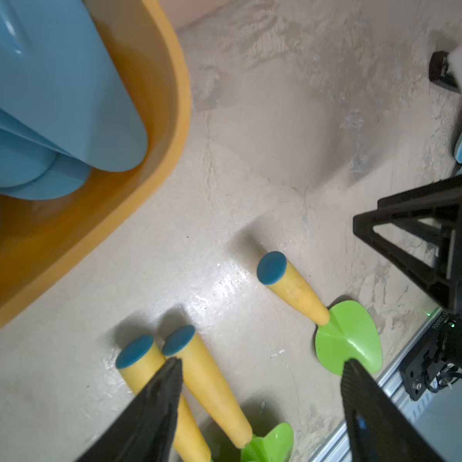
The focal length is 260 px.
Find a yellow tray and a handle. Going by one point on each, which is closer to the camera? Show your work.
Yellow tray: at (50, 233), depth ≈ 13.3 cm
Handle: at (278, 275), depth ≈ 19.4 cm
Depths: 13.3 < 19.4
Answer: yellow tray
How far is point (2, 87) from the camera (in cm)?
9.2
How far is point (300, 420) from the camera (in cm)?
27.0
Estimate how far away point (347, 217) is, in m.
0.257
